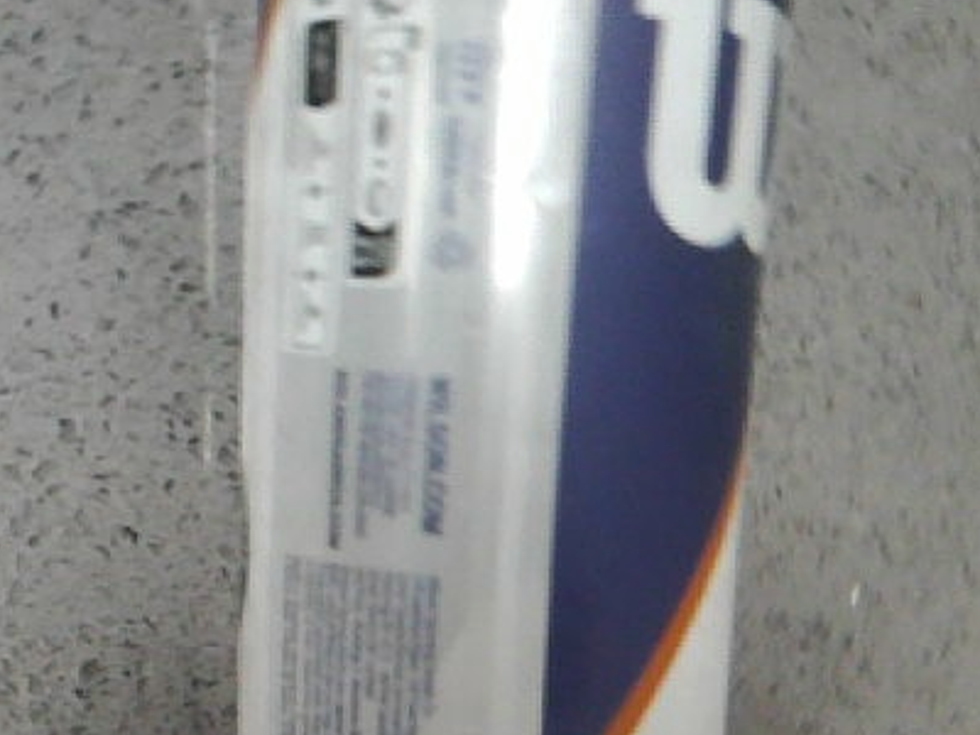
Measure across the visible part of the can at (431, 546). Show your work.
Physical size ≈ 6.5 cm
Edge pixels: (250, 543), (735, 553)
Size in the image = √((735 − 250)² + (553 − 543)²) = 485 px
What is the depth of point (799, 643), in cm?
24.6
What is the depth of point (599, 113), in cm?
13.8
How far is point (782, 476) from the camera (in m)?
0.239
